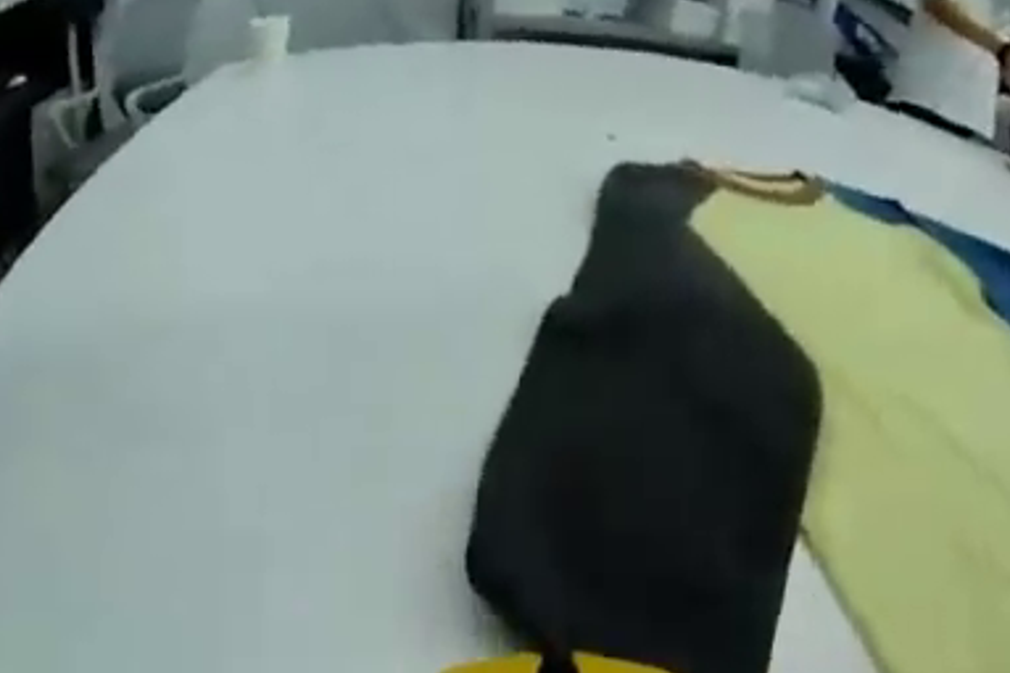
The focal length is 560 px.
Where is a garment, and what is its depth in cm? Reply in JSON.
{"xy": [652, 444], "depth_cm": 19.6}
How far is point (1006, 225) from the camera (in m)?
0.573
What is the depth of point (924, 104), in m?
1.205
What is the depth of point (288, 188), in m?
0.324
